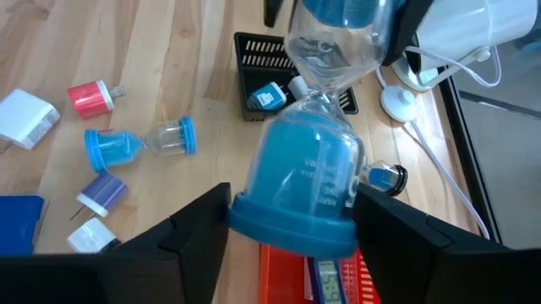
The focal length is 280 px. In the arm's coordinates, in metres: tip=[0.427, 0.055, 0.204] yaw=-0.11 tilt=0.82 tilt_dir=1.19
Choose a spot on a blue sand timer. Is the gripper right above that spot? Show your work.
Blue sand timer: pixel (308, 182)
Going straight down, the gripper lands at: (295, 196)
Gap right in the picture ≈ -0.008 m, after correcting for the viewing angle (in raw pixels, the point is right of the landing spot)
Gap up in the picture ≈ -0.005 m, after correcting for the viewing angle (in raw pixels, the point is above the landing spot)
Picture right, in the arm's axes = (cos(yaw), sin(yaw)) = (cos(-0.11), sin(-0.11)) = (0.994, -0.110)
Picture up, in the arm's axes = (-sin(yaw), cos(yaw)) = (0.110, 0.994)
Move = gap right × picture right + gap up × picture up = -0.008 × (0.994, -0.110) + (-0.005) × (0.110, 0.994) = (-0.009, -0.004) m
New position = tip + move = (0.427, 0.055) + (-0.009, -0.004) = (0.418, 0.051) m
Distance to move = √((-0.009)² + (-0.004)²) = 0.010 m
Lined up (within 0.02 m)? 0.010 < 0.02, so yes
